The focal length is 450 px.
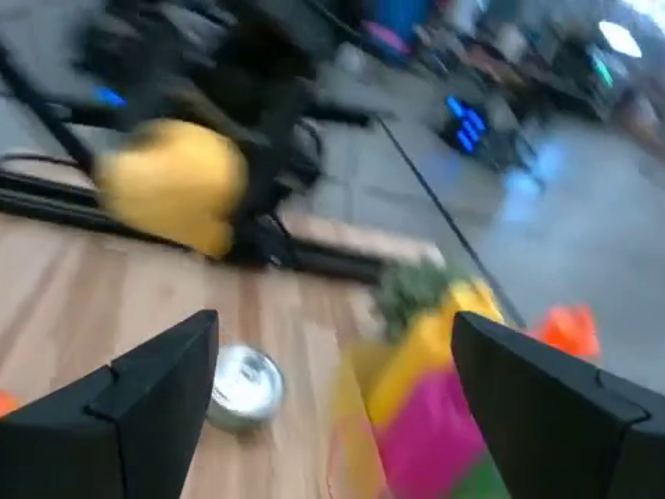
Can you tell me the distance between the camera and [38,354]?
41.0cm

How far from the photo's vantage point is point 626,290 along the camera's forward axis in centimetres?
345.0

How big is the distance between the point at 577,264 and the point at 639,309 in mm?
496

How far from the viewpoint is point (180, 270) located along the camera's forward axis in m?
0.585

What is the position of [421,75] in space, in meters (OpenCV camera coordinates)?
(1.083, -2.128, 5.627)

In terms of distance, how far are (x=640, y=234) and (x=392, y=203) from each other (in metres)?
2.869

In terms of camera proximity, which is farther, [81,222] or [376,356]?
[81,222]

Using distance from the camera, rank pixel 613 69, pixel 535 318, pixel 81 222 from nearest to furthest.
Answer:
pixel 81 222, pixel 535 318, pixel 613 69

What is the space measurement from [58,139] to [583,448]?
0.587m

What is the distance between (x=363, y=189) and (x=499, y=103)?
2.408 m

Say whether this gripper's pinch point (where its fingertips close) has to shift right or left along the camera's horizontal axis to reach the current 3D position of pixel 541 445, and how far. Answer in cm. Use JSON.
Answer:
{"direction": "right", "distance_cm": 3.3}

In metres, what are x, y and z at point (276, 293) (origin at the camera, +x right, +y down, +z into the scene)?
(-0.079, 0.061, 0.622)

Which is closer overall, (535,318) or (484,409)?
(484,409)

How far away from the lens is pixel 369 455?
1.318 feet

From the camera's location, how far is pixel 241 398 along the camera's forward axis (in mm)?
423

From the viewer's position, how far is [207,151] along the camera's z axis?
240 millimetres

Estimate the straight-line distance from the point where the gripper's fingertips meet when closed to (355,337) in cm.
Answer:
50.8

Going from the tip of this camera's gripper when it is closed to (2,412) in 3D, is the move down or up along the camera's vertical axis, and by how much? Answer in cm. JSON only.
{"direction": "down", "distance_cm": 10.3}

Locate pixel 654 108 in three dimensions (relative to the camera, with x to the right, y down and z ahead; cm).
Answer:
(363.4, -159.3, 541.0)

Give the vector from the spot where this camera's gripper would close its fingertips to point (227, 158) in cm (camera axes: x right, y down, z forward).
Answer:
(-6.0, -7.0, 13.9)

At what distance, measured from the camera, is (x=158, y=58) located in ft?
0.836

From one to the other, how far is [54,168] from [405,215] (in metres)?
2.755

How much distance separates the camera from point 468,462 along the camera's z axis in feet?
1.234

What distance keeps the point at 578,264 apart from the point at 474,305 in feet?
11.764

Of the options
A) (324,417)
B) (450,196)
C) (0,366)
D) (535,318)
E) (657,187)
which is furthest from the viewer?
(657,187)

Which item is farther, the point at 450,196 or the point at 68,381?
the point at 450,196

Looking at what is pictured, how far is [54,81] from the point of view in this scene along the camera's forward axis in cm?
75.7
